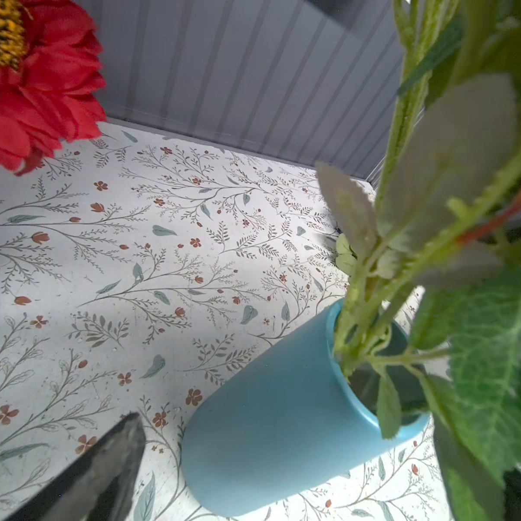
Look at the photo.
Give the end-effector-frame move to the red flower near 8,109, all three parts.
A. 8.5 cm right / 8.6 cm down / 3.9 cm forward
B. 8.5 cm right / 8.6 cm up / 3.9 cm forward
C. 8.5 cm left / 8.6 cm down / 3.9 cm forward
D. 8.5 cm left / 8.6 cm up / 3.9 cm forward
D. 8.5 cm left / 8.6 cm up / 3.9 cm forward
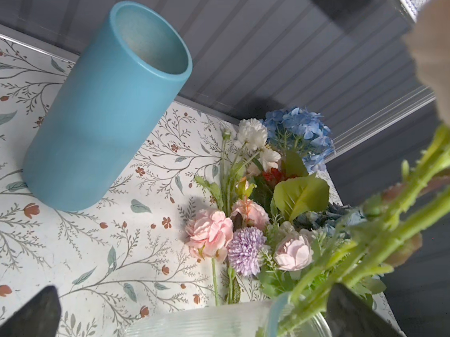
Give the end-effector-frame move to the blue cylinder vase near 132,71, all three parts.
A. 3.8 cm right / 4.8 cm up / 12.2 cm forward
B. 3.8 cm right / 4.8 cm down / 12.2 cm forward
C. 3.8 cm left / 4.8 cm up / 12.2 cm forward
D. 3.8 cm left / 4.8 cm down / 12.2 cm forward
C. 3.8 cm left / 4.8 cm up / 12.2 cm forward
